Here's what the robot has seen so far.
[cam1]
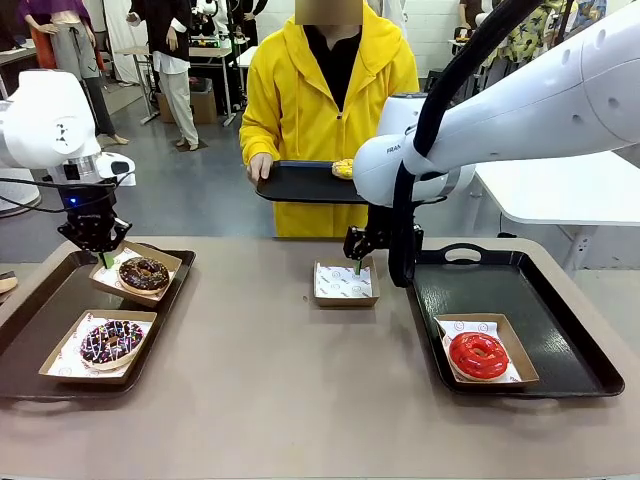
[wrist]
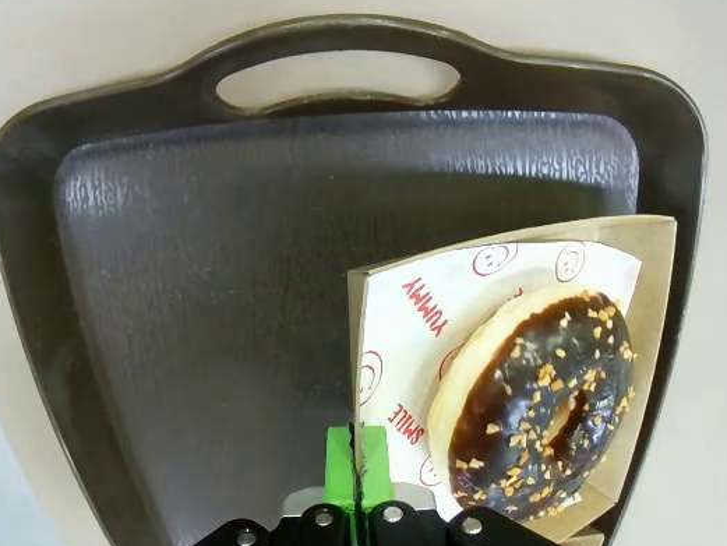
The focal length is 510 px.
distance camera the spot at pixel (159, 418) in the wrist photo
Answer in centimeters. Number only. 22.4
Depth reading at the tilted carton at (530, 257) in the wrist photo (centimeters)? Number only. 14.7
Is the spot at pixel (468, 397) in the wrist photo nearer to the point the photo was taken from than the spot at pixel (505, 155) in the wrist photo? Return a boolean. True
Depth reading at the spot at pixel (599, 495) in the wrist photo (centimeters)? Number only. 19.5
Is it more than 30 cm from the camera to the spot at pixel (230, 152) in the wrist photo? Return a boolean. False
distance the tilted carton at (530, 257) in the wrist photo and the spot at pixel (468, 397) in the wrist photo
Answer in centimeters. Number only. 4.6
